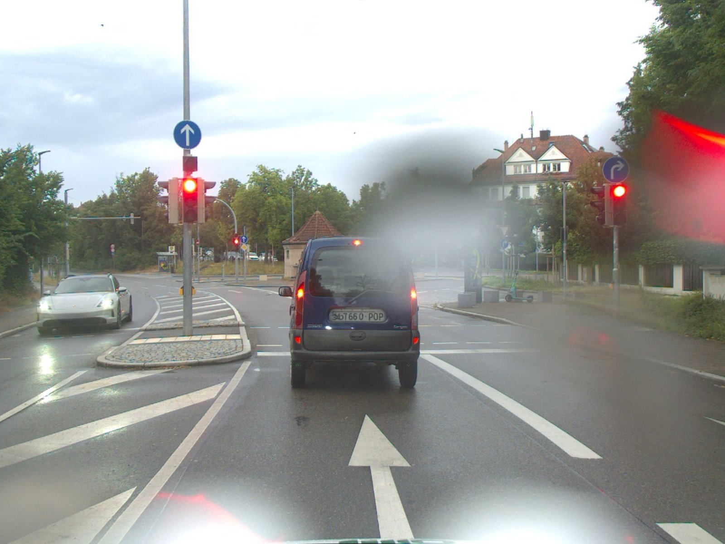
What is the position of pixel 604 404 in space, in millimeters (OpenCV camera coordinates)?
(2723, 1420, 8270)

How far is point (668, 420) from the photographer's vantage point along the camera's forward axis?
24.4ft

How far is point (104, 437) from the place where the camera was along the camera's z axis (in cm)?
662

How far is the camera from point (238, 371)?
10531 millimetres

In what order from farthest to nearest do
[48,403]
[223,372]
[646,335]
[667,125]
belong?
[667,125], [646,335], [223,372], [48,403]

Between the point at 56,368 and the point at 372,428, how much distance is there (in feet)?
19.4

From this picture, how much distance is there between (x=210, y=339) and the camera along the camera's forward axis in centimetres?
1469

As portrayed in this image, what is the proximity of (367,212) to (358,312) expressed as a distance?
71302 mm

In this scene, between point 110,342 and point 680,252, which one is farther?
point 680,252

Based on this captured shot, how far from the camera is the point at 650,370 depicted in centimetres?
1083

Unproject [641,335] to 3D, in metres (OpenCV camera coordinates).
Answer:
(5.74, 1.24, 15.11)

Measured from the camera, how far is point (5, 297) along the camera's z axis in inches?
1330

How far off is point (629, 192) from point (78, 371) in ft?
117

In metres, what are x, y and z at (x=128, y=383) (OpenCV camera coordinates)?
(-3.12, 1.41, 9.71)

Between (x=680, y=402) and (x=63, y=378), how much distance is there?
824 cm

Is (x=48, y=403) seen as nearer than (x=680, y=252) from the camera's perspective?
Yes

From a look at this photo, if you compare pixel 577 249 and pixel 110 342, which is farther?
pixel 577 249

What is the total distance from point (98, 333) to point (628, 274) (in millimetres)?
33835

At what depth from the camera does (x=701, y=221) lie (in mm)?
19131

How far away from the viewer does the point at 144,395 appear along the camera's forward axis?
8.84 metres

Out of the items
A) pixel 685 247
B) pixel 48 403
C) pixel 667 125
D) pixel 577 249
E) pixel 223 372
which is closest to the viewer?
pixel 48 403

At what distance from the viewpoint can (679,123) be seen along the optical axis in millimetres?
16920

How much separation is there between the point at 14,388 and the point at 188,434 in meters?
4.33
